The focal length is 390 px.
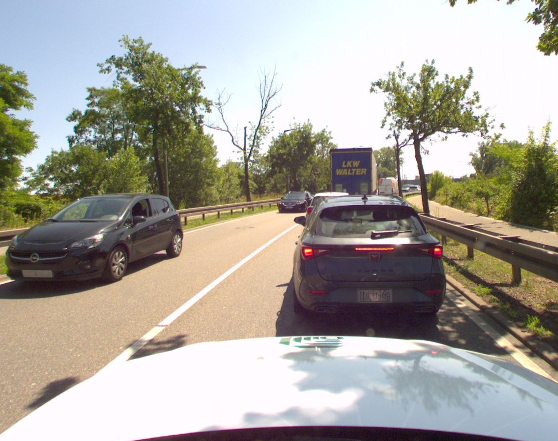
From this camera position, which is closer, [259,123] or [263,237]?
[263,237]

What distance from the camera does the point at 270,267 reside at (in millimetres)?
7997

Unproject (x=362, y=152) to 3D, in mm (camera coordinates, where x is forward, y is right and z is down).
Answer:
(23419, 5110, -4090)

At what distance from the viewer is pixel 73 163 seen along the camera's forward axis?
30.5 m

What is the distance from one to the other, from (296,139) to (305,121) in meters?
2.79

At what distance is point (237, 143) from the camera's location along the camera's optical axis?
2853 centimetres

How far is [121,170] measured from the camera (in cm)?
2654

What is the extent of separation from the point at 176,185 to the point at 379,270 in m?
26.6

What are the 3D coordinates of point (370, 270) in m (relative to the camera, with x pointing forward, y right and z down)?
(3.91, 0.92, 0.49)

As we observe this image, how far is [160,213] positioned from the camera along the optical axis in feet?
31.4

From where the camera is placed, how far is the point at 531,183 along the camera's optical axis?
12106mm

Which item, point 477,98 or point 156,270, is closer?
point 156,270

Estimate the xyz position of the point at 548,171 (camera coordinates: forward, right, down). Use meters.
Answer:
(11.68, 8.45, -1.50)

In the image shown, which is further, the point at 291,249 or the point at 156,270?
the point at 291,249

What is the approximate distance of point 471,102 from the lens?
50.2ft

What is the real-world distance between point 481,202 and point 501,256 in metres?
16.6

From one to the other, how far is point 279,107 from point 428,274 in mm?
24783

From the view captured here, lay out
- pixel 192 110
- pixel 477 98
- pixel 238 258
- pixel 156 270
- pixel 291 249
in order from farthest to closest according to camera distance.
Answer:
pixel 192 110, pixel 477 98, pixel 291 249, pixel 238 258, pixel 156 270

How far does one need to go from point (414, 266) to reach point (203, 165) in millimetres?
26866

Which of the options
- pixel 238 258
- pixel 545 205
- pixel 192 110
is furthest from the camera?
pixel 192 110

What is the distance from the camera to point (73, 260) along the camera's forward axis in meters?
6.93

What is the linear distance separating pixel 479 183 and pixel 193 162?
768 inches

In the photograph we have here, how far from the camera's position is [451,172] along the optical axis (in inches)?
1351
